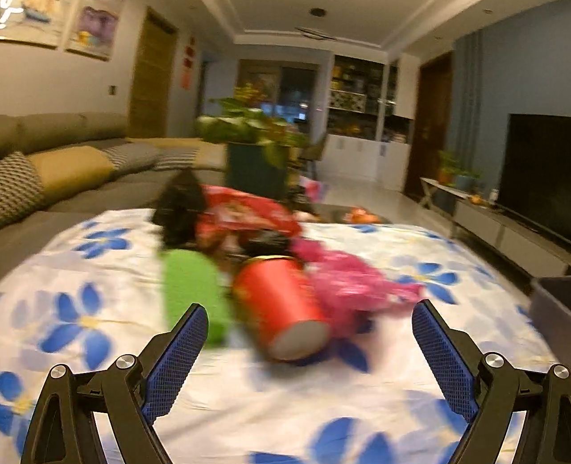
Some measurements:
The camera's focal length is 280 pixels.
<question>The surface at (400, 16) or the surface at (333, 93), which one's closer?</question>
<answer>The surface at (400, 16)</answer>
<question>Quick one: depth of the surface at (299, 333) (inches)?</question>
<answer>7.8 in</answer>
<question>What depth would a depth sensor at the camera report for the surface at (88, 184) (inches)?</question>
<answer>50.7 in</answer>
